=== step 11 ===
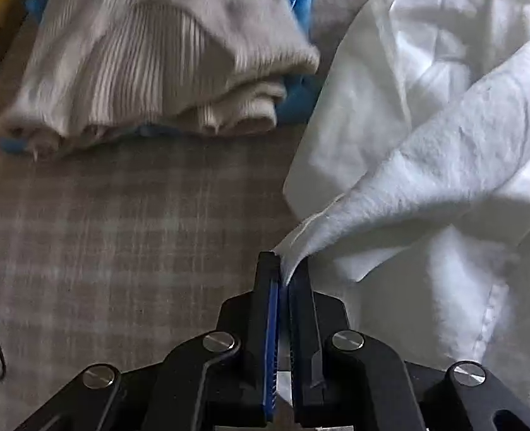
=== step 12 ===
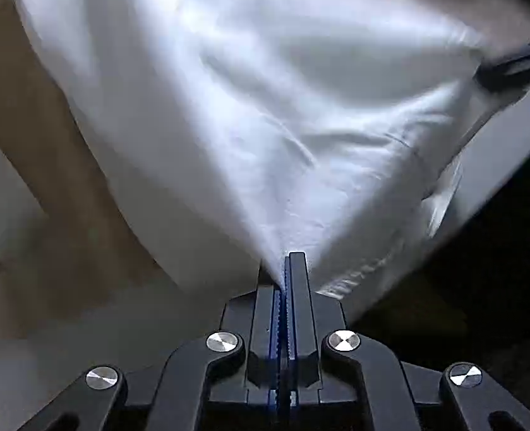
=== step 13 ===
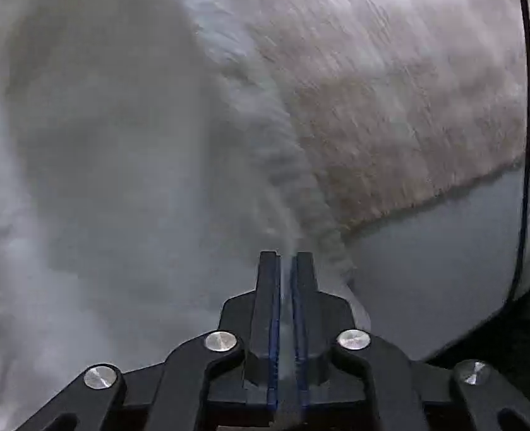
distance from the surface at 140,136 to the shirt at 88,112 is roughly 2.6cm
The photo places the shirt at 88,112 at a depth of 14.3cm.
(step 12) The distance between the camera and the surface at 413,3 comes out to 32.2cm.
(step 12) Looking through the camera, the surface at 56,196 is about 19.6cm away.
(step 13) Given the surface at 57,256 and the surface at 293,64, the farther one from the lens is the surface at 293,64.
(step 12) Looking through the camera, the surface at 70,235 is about 19.3cm away.
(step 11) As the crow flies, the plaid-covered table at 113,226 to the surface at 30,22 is 31.1cm.
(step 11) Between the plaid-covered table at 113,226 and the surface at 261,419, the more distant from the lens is the plaid-covered table at 113,226.
